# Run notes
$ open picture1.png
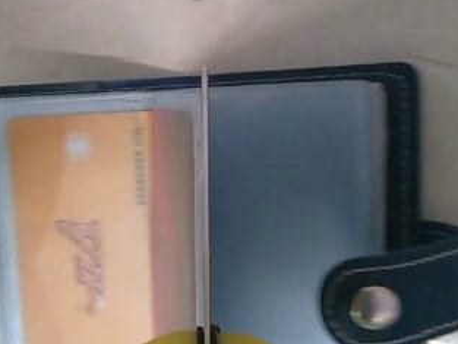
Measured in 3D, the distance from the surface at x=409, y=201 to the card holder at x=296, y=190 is one inch.
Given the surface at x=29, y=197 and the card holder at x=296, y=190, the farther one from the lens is the surface at x=29, y=197.
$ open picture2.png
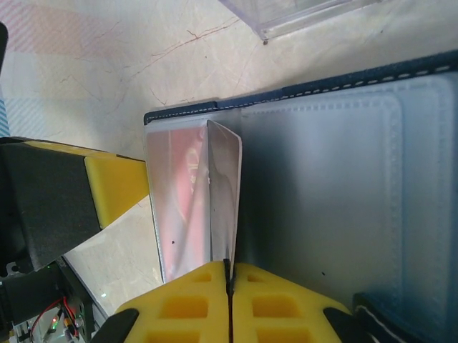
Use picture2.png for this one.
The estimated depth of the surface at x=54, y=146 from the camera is six inches.
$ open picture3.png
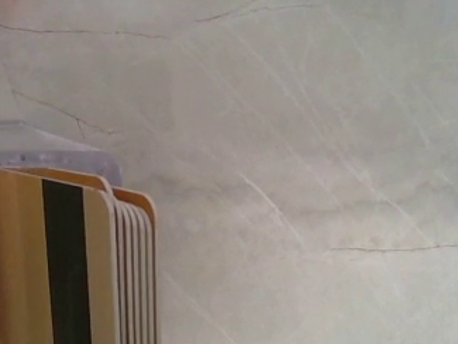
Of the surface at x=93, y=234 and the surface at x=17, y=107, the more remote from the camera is the surface at x=17, y=107.
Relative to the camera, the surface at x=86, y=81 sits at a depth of six inches.
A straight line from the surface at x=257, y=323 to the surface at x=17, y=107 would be three inches long.
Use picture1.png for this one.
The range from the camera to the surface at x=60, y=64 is eight inches.
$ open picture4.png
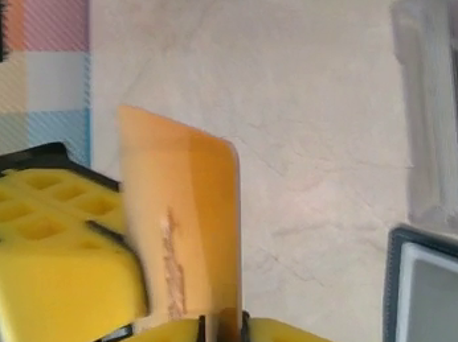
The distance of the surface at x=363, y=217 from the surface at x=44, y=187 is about nine inches.
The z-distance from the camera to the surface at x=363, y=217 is thirteen inches.
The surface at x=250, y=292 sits seventeen inches from the camera.
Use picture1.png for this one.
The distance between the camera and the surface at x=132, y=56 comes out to eight inches.
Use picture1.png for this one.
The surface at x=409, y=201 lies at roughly six inches from the camera.
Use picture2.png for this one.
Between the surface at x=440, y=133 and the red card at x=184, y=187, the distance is four inches.
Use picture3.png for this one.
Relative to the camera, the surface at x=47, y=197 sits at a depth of three inches.
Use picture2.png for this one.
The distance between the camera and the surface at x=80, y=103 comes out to nine inches.
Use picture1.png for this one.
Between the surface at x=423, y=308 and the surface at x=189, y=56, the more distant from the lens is the surface at x=189, y=56.
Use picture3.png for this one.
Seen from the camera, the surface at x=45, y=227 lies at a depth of three inches.
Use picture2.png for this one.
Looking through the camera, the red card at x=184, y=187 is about five inches away.
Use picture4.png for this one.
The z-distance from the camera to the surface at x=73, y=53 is thirty inches.
